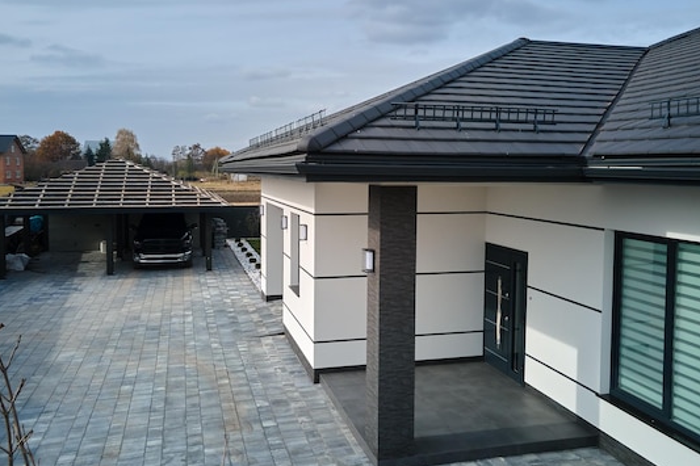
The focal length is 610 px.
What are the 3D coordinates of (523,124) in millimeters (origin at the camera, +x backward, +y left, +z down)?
(-6828, -1906, -1199)

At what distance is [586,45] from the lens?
1084 centimetres

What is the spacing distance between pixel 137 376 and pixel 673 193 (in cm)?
758

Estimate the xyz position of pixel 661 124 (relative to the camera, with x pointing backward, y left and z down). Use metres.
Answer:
(-6.14, -3.06, -1.07)

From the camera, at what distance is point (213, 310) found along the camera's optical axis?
13.7 m

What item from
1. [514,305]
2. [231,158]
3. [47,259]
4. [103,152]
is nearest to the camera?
[514,305]

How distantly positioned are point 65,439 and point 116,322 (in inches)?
232

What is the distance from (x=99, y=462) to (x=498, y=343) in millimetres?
5579

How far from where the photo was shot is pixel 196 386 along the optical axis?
8.79 meters

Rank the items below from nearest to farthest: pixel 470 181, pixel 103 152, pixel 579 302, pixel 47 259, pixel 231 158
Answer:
pixel 470 181
pixel 579 302
pixel 231 158
pixel 47 259
pixel 103 152

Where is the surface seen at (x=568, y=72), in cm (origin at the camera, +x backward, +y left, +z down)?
(-908, -318, -234)

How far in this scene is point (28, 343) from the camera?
11.1 meters

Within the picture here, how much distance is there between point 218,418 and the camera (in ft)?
25.0

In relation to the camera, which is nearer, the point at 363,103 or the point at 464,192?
the point at 464,192

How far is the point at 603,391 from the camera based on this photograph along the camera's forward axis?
682cm

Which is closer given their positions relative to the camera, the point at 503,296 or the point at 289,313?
the point at 503,296

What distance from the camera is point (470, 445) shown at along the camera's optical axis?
21.6 ft

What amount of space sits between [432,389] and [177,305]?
310 inches

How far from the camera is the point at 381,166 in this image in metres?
5.51

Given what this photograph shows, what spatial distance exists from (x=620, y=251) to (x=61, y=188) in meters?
18.1

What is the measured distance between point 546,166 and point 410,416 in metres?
2.91

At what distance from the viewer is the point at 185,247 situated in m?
19.4

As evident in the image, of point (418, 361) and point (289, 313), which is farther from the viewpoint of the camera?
point (289, 313)
